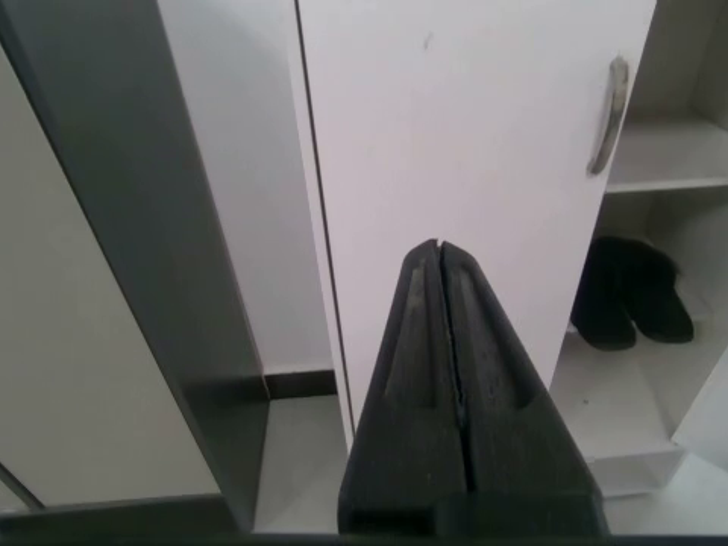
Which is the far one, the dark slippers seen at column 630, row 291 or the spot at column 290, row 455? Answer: spot at column 290, row 455
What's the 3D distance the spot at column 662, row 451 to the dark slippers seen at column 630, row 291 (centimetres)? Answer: 25.3
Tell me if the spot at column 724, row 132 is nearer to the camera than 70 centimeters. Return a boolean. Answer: true
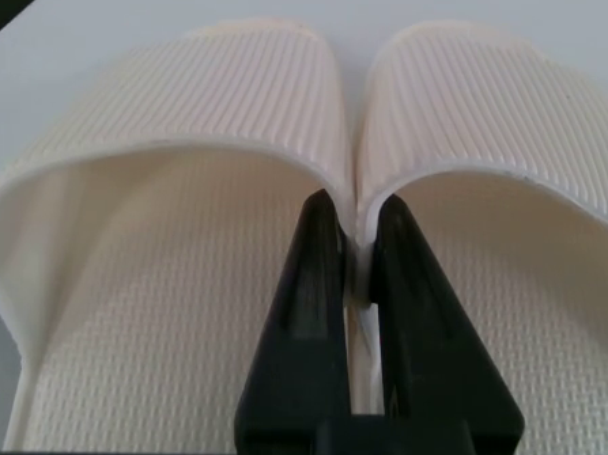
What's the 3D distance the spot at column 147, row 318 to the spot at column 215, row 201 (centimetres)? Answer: 5.1
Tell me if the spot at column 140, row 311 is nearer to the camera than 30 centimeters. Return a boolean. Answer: true
